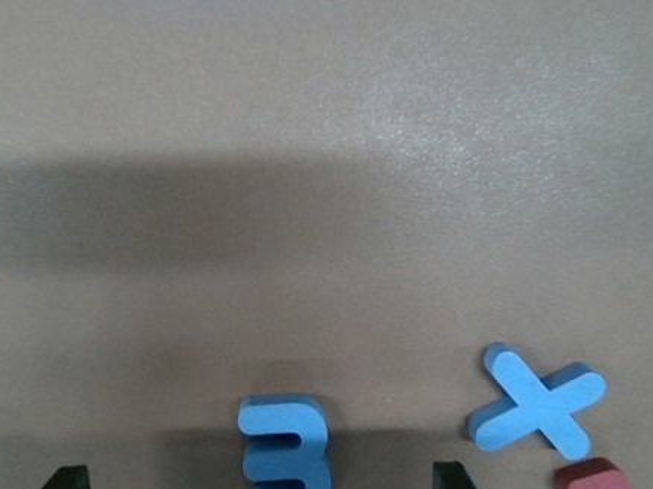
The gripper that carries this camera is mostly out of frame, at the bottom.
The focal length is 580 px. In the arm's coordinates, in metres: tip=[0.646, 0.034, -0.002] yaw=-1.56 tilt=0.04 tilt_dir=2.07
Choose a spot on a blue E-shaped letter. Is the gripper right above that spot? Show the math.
Blue E-shaped letter: at (286, 459)
Where the gripper would land: (263, 473)
Offset right in the picture ≈ 0.007 m
Offset up in the picture ≈ 0.006 m
Picture right, in the arm's axes = (cos(yaw), sin(yaw)) = (cos(-1.56), sin(-1.56)) = (0.011, -1.000)
Picture up, in the arm's axes = (-sin(yaw), cos(yaw)) = (1.000, 0.011)
Move = offset right × picture right + offset up × picture up = 0.007 × (0.011, -1.000) + 0.006 × (1.000, 0.011) = (0.006, -0.007) m
New position = tip + move = (0.646, 0.034) + (0.006, -0.007) = (0.652, 0.027) m
Length of the move = √(0.006² + (-0.007)²) = 0.009 m
Lined up (within 0.02 m)? 0.009 < 0.02, so yes
